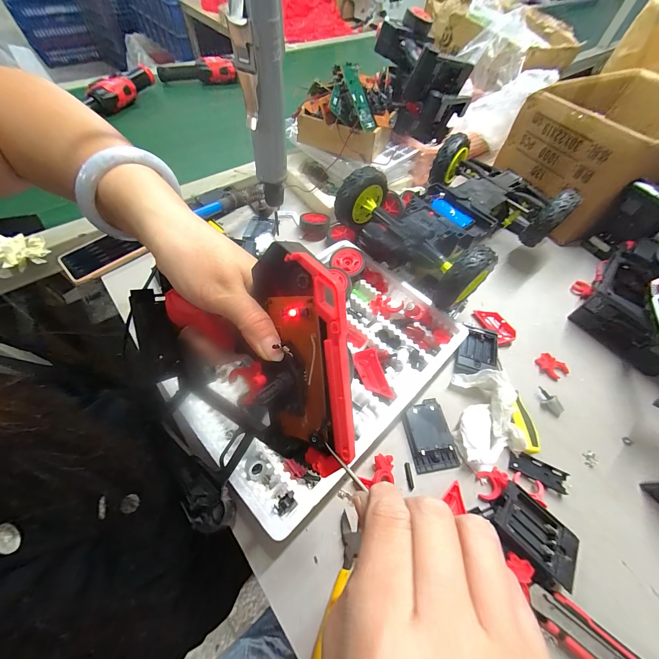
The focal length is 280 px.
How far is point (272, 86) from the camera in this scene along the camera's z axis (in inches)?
9.53

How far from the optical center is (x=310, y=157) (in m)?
0.62

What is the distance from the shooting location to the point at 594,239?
53.6 centimetres

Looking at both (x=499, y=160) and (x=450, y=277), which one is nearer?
(x=450, y=277)

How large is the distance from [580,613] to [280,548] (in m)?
0.29

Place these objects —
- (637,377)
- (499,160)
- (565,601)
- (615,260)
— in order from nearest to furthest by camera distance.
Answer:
(565,601), (637,377), (615,260), (499,160)

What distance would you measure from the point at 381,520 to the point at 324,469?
0.242 feet

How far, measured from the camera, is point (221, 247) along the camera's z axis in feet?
0.58

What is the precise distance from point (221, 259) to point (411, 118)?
22.45 inches

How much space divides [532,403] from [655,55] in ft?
2.89

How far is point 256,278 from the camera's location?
18.2cm

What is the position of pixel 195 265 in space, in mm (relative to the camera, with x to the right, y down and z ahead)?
(-82, -39, 172)

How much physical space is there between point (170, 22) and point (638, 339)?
259.8 cm

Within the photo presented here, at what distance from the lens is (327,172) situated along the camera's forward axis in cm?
59.4

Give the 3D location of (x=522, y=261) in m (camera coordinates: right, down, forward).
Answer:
(0.370, -0.130, 0.537)

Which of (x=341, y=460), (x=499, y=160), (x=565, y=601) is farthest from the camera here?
(x=499, y=160)

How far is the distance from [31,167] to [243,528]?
373 millimetres

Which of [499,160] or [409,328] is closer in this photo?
[409,328]

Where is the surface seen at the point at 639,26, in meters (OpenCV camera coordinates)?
(0.667, -0.651, 0.602)

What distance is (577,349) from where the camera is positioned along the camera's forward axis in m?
0.43

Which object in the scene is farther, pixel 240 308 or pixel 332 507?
pixel 332 507

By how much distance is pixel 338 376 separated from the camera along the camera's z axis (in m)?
0.16

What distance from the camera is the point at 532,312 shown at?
468 mm
